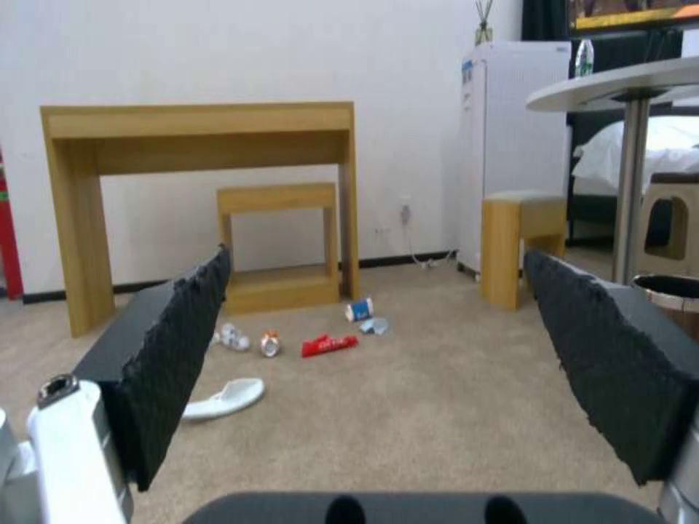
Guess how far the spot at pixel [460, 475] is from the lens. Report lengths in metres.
0.785 m
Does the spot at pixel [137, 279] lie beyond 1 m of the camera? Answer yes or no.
yes
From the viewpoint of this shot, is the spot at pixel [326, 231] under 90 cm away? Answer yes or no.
no
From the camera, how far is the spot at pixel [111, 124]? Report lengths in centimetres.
151.1 cm
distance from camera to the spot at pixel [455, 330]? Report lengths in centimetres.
148.1 cm
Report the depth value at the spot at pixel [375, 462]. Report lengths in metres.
0.829 m
